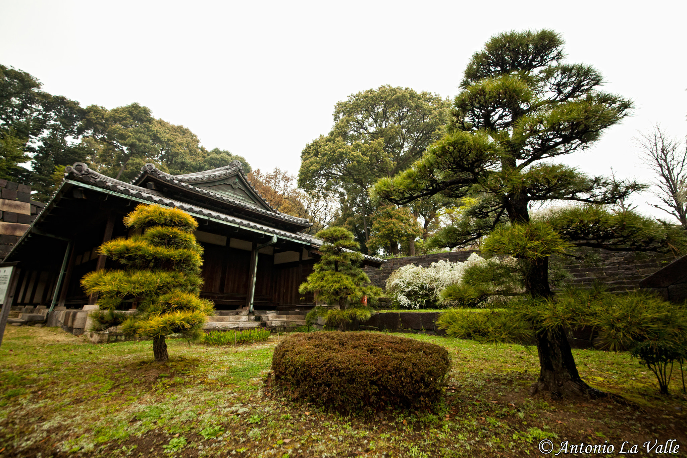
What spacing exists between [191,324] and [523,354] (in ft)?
17.2

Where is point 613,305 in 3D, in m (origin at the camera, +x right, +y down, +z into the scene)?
(2.03, 0.57, 2.13)

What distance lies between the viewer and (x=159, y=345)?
12.6ft

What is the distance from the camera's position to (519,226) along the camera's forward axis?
2523mm

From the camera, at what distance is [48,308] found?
9.91 meters

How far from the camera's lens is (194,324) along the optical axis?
357 centimetres

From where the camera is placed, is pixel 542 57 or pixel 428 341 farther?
pixel 428 341

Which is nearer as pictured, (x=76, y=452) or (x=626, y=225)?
(x=76, y=452)

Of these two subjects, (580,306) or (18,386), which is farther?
(18,386)

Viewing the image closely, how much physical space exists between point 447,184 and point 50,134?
3365 centimetres

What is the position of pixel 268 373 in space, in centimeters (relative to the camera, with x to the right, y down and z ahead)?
(-92, 177, 347)

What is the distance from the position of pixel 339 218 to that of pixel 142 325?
21.2 meters

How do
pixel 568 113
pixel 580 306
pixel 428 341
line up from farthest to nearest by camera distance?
pixel 428 341 → pixel 568 113 → pixel 580 306

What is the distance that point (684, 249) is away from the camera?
2.45 metres

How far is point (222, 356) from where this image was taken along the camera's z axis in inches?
182

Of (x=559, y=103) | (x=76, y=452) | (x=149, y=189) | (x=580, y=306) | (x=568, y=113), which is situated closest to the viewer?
(x=76, y=452)

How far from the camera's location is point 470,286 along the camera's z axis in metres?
3.06

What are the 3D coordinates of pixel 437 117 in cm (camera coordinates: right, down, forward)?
(689, -818, 2083)

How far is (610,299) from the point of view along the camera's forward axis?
7.25 feet

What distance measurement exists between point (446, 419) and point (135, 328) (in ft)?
11.6

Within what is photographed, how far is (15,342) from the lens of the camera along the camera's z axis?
5.16m

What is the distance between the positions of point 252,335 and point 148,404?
3.58 metres

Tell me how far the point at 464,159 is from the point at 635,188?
5.43ft
